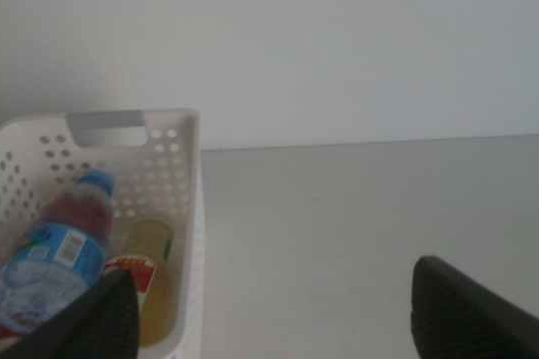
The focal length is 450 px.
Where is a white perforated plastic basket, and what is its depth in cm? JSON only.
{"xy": [15, 187], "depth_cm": 42.0}
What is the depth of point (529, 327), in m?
0.081
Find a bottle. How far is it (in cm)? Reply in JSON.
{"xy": [52, 269], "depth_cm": 32.1}
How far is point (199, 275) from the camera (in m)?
0.420
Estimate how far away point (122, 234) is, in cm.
49.9
